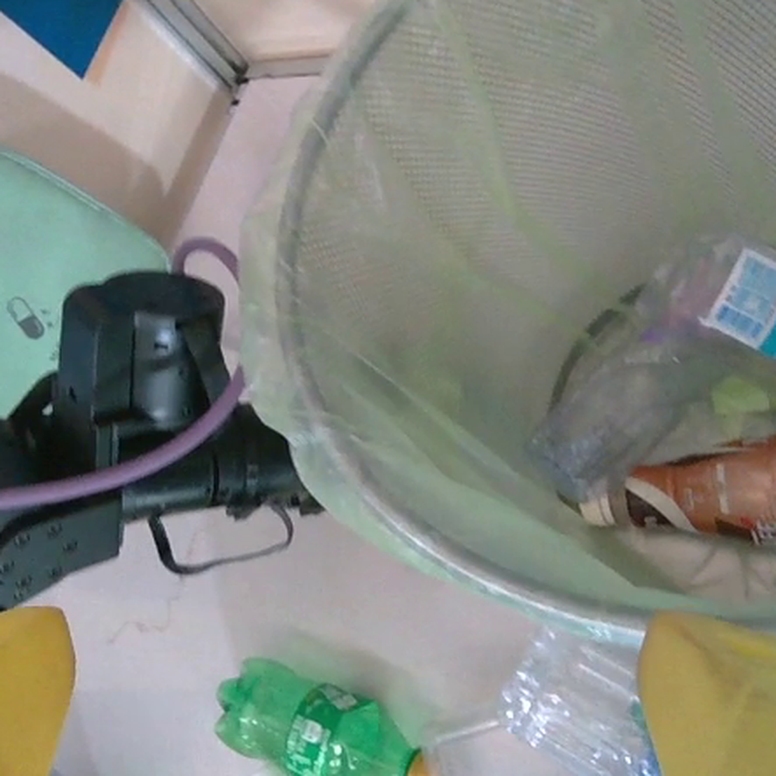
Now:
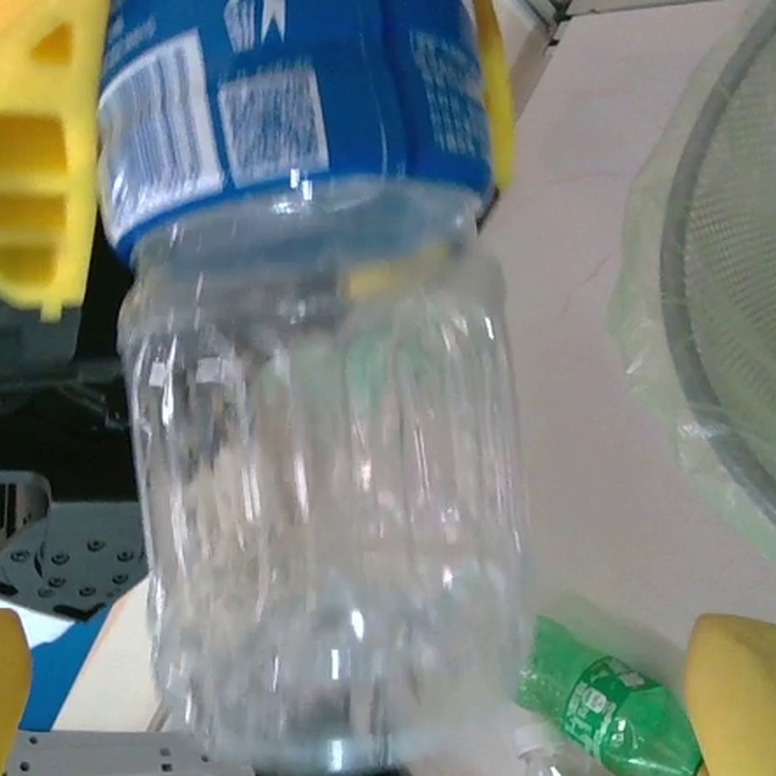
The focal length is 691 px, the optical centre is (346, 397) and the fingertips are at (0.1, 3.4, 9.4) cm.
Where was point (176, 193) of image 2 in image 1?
out of view
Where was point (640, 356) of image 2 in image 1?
[258, 373]
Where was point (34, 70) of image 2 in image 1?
out of view
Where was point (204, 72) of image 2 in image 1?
out of view
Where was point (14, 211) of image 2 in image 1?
out of view
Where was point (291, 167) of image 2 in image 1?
out of view
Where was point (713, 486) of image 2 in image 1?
[326, 490]
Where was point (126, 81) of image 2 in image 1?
out of view
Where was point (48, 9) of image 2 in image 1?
out of view
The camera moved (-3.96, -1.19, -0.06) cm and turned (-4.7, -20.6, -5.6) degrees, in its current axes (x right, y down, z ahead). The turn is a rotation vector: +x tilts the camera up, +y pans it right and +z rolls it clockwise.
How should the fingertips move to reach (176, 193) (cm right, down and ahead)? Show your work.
Match in image 1: out of view, so can't triangulate
Depth by eye: about 8.8 cm
Right of the camera = (x - centre x) * depth / focal length = (176 - 346) * 8.8 / 691 = -2.2 cm
Down from the camera = (y - centre y) * depth / focal length = (193 - 397) * 8.8 / 691 = -2.6 cm
From the fingertips = (right, down, depth) - fingertips = (-2.2, -2.6, 8.8) - (0.1, 3.4, 9.4) = (-2.3, -6.0, -0.6) cm
Between the fingers? no
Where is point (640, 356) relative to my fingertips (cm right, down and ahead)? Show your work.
Match in image 1: (258, 373)
Lens distortion: small
Corrected for the turn = (258, 373) rotated by (4.7, 20.6, 5.6) degrees = (516, 318)
Shift in x = 516 - 640 = -124 px
Pixels from centre = 516 - 346 = 170 px
Depth = (focal length * move right - pixels from centre * move ahead) / shift = (691 * (-3.96) - 170 * (-0.06)) / (-124) = (-2736.36 - (-10.2)) / (-124) = -2726.16 / (-124) = 22.0 cm
Right of the camera = (x - centre x) * depth / focal length = (640 - 346) * 22.0 / 691 = 9.4 cm
Down from the camera = (y - centre y) * depth / focal length = (356 - 397) * 22.0 / 691 = -1.3 cm
From the fingertips = (right, down, depth) - fingertips = (9.4, -1.3, 22.0) - (0.1, 3.4, 9.4) = (9.3, -4.7, 12.6) cm
Between the fingers? no
